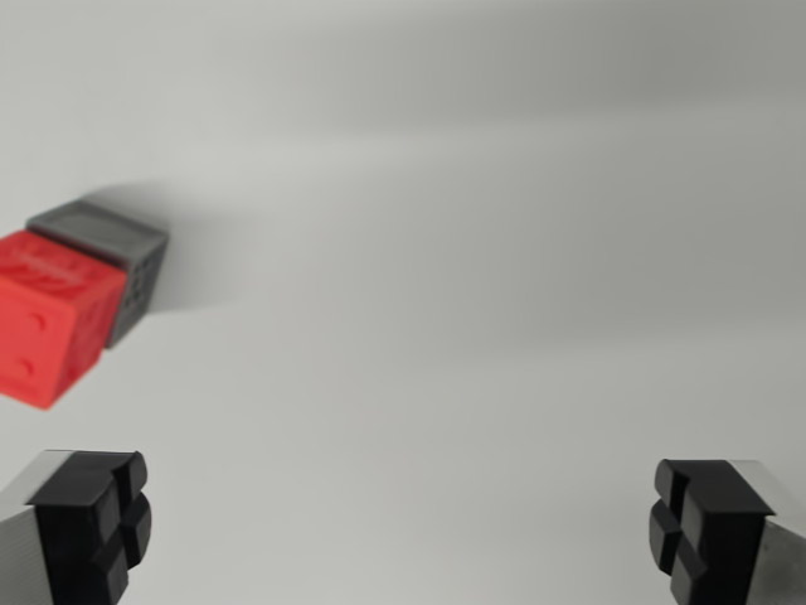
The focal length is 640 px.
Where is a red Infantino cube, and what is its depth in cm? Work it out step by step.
Position in the image: (59, 295)
Edge pixels: (16, 397), (68, 248)
Size in the image = √((68 - 16)² + (397 - 248)²) = 158 px
Actual size ≈ 7.4 cm
Distance = focal length × actual size / size in the image = 640 × 7.4 / 158 = 30.0 cm
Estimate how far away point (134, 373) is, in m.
0.400
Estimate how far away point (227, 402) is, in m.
0.408
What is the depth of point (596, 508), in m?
0.436
